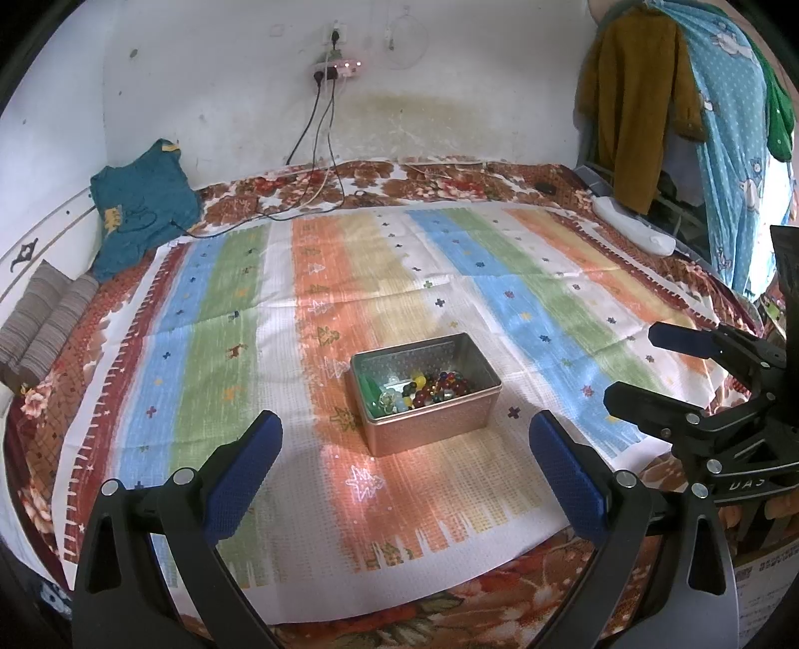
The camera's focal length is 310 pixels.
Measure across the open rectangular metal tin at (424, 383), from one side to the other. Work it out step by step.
True size: about 11.5 cm
Edges: (412, 342), (441, 440)
Size in the image = sqrt((441 - 412)^2 + (440 - 342)^2) = 102 px
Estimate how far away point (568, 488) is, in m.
0.075
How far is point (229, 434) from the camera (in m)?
0.297
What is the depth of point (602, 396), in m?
0.368
